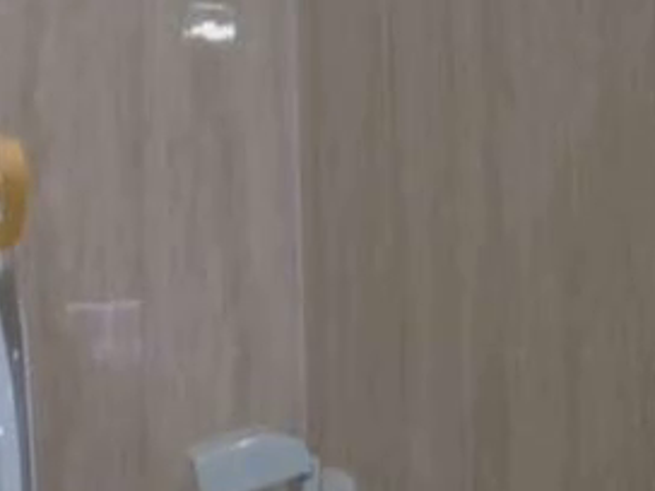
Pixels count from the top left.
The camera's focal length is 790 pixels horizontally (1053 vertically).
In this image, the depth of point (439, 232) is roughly 0.585 meters.
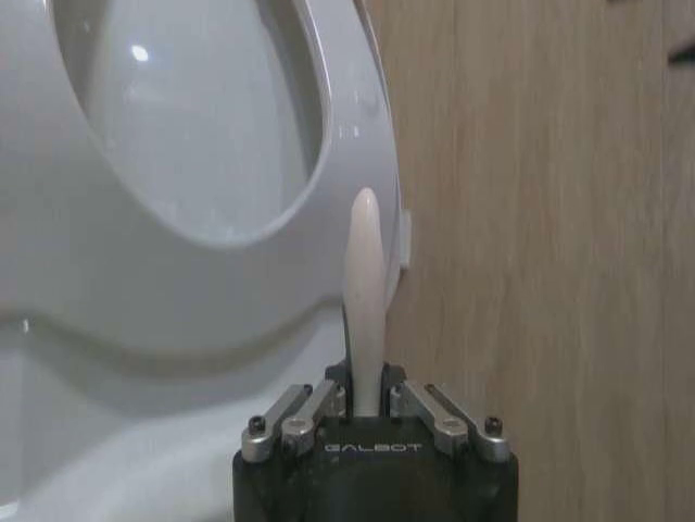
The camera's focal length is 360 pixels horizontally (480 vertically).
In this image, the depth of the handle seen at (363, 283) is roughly 0.169 meters.
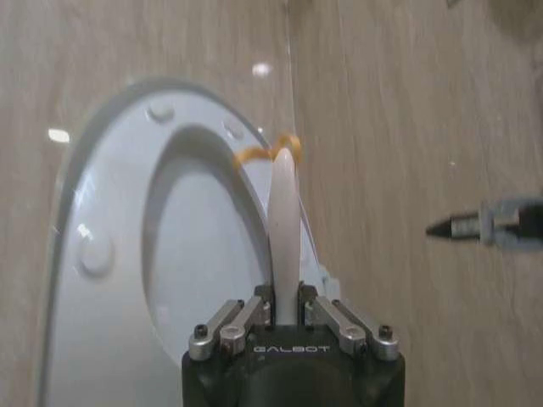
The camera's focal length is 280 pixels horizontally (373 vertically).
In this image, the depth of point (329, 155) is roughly 0.884 meters.
